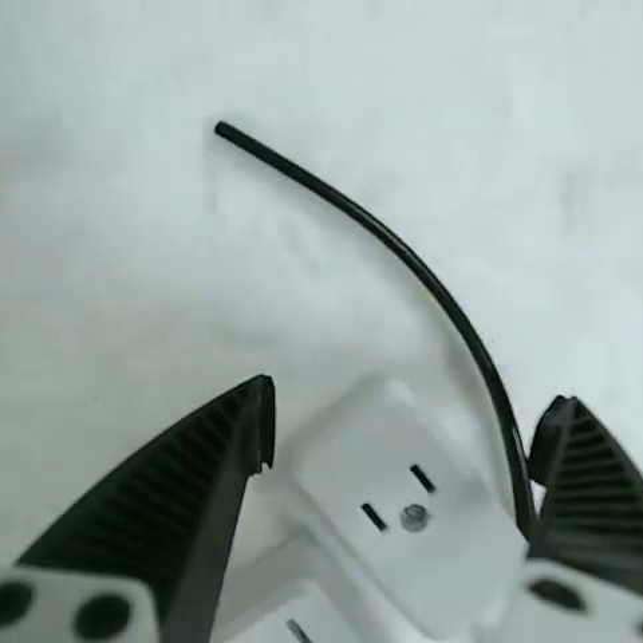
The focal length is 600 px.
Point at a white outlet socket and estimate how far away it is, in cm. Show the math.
Location: (371, 461)
Opposite edges: (321, 414), (485, 610)
Span in pixels = √((485 - 321)² + (610 - 414)²) = 256 px
Real span ≈ 5.4 cm
Depth = focal length × real span / span in pixels = 600 × 5.4 / 256 = 12.7 cm
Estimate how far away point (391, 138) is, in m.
0.136
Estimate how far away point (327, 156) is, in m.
0.137
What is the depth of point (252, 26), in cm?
13.5
